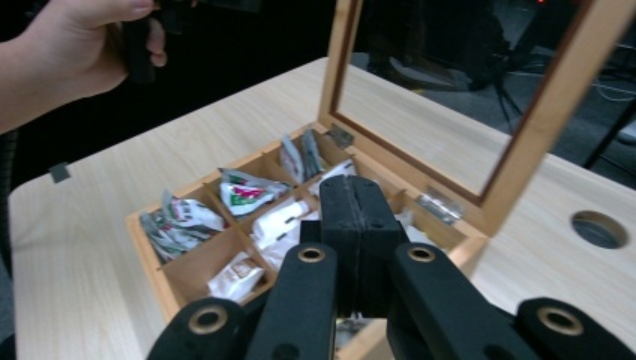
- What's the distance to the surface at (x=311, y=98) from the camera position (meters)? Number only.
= 0.579
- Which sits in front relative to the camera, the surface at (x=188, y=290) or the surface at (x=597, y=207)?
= surface at (x=188, y=290)
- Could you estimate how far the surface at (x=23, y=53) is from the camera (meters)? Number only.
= 0.250
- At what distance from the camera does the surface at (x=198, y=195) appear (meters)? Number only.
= 0.328
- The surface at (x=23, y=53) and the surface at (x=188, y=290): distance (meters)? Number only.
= 0.230
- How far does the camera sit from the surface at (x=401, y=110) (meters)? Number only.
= 0.316
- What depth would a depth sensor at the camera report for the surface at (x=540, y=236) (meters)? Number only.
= 0.338
